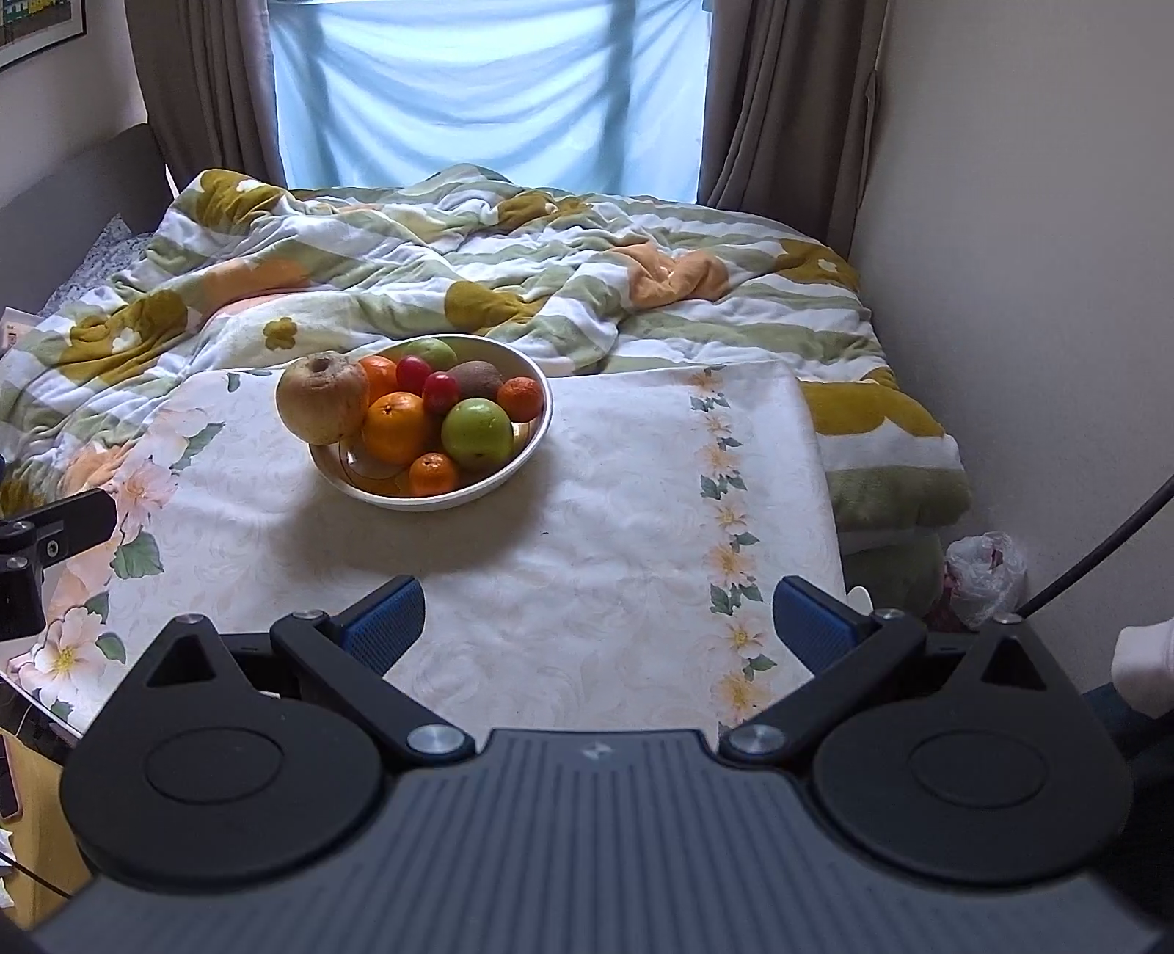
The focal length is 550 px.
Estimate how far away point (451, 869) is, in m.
0.04
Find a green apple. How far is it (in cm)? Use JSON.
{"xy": [475, 432], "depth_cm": 37.4}
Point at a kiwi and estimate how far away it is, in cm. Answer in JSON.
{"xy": [478, 379], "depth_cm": 41.7}
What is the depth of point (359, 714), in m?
0.06
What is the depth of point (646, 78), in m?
1.25
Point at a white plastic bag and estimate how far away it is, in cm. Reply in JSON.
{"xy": [988, 568], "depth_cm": 64.3}
